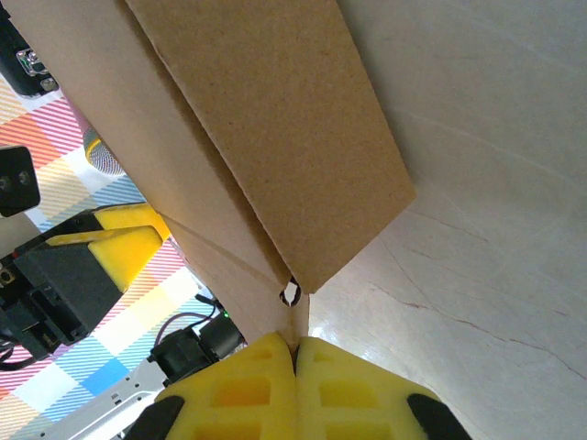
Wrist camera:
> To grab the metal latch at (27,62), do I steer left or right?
Left.
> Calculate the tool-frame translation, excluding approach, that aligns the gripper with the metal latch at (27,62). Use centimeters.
Left by 20.4 centimeters, then up by 6.1 centimeters.
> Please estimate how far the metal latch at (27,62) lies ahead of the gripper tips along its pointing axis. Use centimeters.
23.3 centimeters.
